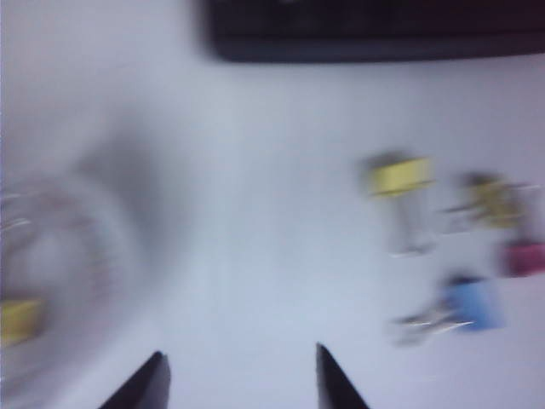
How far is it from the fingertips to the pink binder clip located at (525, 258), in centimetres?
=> 18.3 centimetres
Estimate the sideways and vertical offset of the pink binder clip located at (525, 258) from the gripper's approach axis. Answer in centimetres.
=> 14.1 centimetres right; 4.8 centimetres down
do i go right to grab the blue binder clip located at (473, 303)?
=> yes
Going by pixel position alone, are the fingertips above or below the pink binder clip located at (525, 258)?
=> below
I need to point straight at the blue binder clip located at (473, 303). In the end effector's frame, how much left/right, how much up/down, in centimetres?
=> 10.8 centimetres right; 6.2 centimetres down
